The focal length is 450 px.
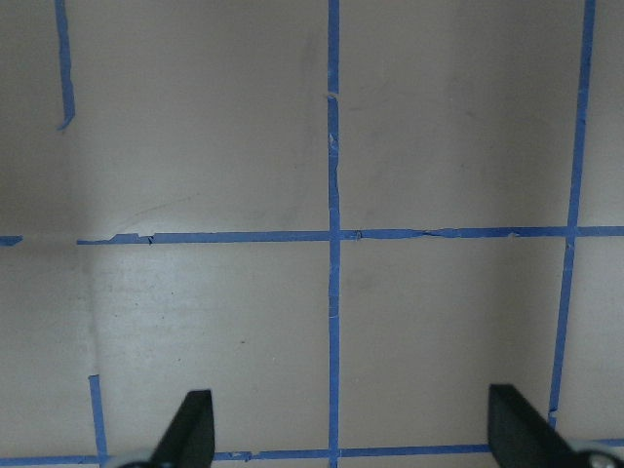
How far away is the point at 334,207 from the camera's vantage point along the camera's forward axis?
43.9 cm

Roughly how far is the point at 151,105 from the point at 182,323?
21.2 cm

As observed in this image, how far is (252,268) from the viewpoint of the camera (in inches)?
17.62

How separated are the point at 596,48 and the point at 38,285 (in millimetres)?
579

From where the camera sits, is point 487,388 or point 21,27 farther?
point 487,388

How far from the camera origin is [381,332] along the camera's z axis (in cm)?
46.4

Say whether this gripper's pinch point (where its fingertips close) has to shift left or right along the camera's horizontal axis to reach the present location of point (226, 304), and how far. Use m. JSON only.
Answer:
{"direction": "left", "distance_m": 0.099}

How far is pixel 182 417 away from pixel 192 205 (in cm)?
32.8

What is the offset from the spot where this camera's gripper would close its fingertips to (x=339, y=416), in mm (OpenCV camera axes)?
(15, 136, 320)

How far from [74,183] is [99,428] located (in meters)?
0.255

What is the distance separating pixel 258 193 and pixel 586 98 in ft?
1.063

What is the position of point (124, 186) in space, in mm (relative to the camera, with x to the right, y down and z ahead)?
(-179, -45, 429)

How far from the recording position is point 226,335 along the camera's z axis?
459 millimetres

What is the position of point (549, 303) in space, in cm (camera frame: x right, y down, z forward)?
(24.2, 7.1, 46.5)

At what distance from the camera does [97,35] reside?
0.404 meters

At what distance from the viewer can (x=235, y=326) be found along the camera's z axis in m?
0.458

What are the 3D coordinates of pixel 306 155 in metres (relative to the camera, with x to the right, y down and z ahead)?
(-0.007, -0.074, 0.430)

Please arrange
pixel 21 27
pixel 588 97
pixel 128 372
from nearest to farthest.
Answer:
pixel 21 27 < pixel 588 97 < pixel 128 372

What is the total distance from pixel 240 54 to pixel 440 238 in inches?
10.12

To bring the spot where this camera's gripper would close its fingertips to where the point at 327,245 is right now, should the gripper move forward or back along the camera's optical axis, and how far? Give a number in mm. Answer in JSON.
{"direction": "forward", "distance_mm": 286}

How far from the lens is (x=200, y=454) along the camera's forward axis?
0.129 metres

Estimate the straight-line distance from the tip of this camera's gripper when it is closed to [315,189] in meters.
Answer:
0.293

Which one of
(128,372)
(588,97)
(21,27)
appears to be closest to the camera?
(21,27)

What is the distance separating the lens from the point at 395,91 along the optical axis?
0.422 m

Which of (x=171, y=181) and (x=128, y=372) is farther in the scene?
(x=128, y=372)

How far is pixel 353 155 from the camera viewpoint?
43.1 cm

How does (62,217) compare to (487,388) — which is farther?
(487,388)
